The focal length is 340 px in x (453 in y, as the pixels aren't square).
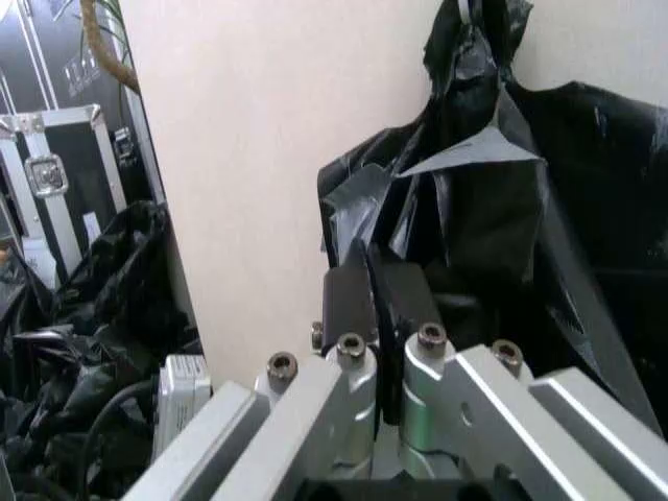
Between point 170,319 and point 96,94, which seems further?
point 96,94

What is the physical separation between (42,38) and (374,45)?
190.0 centimetres

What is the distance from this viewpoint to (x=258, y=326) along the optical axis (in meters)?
0.61

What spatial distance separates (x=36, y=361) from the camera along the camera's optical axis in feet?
2.30

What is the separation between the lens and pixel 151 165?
1276 mm

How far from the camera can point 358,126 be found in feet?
1.30

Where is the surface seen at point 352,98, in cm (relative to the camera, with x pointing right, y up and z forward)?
(2.5, 13.3, 39.3)

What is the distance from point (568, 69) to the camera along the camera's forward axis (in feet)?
0.89

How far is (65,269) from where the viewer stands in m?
0.92

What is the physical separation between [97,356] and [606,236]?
2.556 ft

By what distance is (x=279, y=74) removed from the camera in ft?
1.47

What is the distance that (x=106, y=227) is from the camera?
38.98 inches

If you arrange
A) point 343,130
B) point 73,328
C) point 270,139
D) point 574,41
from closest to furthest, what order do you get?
point 574,41 < point 343,130 < point 270,139 < point 73,328

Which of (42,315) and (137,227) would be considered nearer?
(42,315)

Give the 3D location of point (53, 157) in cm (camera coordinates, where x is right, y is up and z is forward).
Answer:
(-73.6, 19.0, 89.7)

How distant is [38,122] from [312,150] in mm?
868

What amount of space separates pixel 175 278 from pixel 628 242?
1.05 metres

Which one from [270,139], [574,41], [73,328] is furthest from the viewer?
[73,328]

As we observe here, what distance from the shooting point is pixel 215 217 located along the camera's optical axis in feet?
1.99

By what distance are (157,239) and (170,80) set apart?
47.0 centimetres

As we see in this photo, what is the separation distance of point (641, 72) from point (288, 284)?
1.420 feet

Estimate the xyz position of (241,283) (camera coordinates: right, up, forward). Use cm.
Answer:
(-15.8, -4.1, 60.6)
